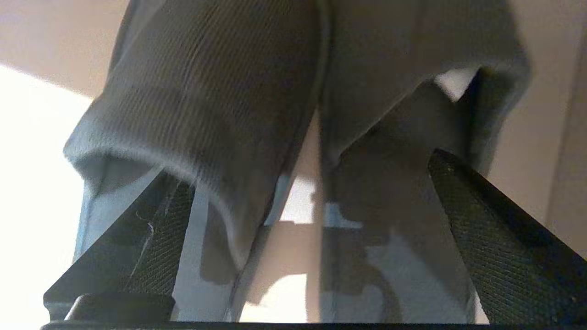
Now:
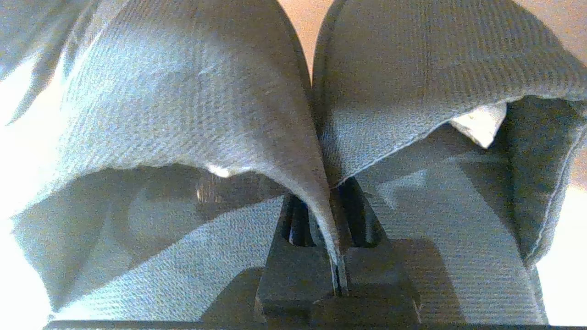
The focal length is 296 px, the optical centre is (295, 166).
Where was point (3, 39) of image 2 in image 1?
out of view
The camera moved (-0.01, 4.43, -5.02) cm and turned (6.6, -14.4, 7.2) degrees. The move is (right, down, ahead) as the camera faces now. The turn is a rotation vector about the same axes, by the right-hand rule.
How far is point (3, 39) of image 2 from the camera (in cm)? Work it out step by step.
Same point in image 1: out of view, so can't triangulate
Depth ≈ 22.8 cm
